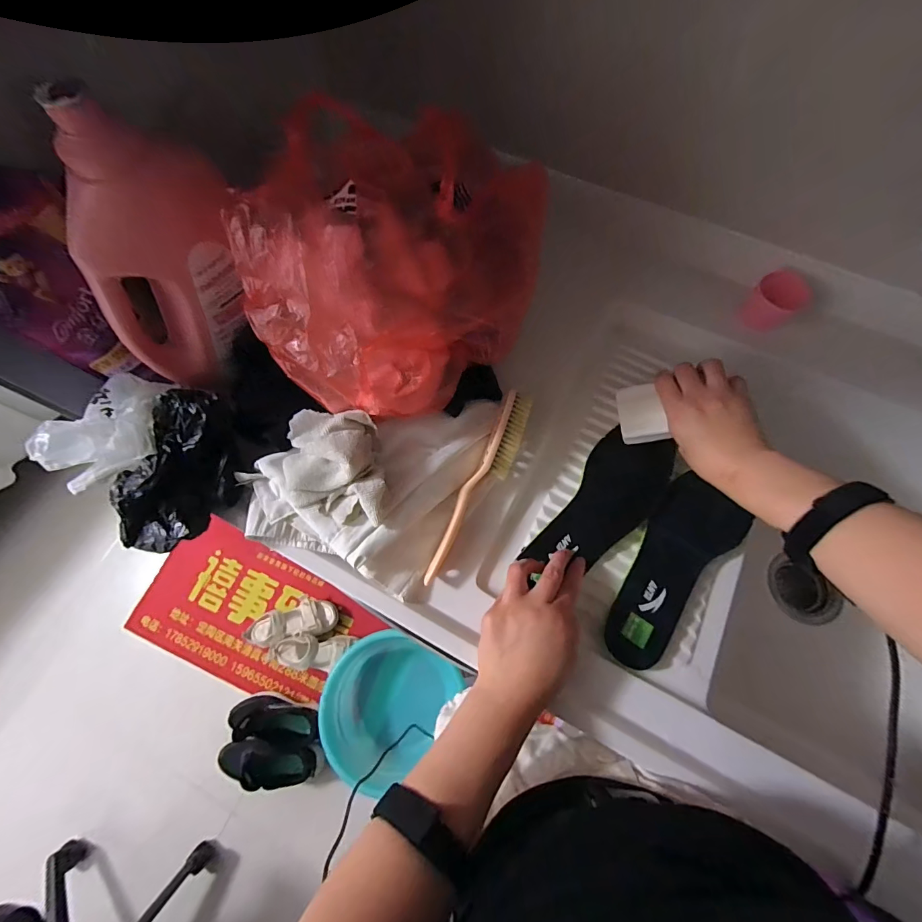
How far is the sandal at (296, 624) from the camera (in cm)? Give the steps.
Opposite edges: (242, 635), (339, 615)
True span across the view ≈ 29.4 cm
Span in pixels = √((339 − 242)² + (635 − 615)²) = 99 px
Focal length ≈ 410 px
Depth = focal length × true span / span in pixels = 410 × 29.4 / 99 = 121.8 cm
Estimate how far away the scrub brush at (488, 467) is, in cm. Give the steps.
Opposite edges: (521, 396), (428, 586)
True span across the view ≈ 22.7 cm
Span in pixels = √((521 − 428)² + (586 − 396)²) = 212 px
Depth = focal length × true span / span in pixels = 410 × 22.7 / 212 = 43.9 cm
